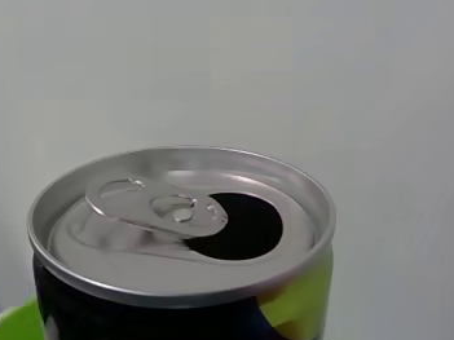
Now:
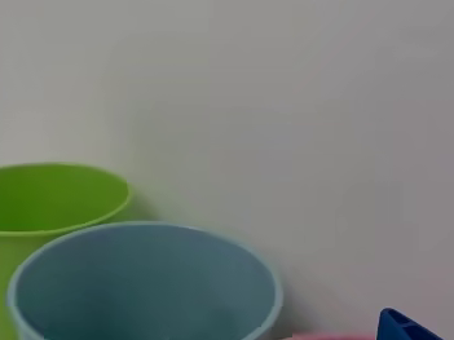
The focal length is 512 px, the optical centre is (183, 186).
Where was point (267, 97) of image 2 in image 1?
[392, 179]
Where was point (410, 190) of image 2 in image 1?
out of view
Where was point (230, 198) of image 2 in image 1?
[354, 324]
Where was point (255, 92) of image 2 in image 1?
[368, 171]
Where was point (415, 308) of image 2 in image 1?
out of view
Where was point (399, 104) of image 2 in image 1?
out of view
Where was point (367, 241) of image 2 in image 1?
out of view
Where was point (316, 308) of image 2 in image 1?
out of view
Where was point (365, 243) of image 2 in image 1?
out of view
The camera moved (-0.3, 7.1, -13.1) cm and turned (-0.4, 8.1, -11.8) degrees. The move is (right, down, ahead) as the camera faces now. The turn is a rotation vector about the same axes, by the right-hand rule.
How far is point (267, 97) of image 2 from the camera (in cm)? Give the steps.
Same point in image 1: (392, 179)
Lens distortion: small
Without the rotation = (392, 179) rotated by (0.4, -8.1, 11.8) degrees = (310, 210)
Disparity in y = 210 - 97 = 113 px
Pixels from centre = 210 - 186 = 24 px
Depth = (focal length * move down - pixels from centre * move ahead) / disparity = (512 * 7.1 - 24 * (-13.1)) / 113 = (3635.2 - (-314.4)) / 113 = 3949.6 / 113 = 35.0 cm
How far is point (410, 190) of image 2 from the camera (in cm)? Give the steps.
Same point in image 1: out of view, so can't triangulate
Depth by eye ~ 28.3 cm
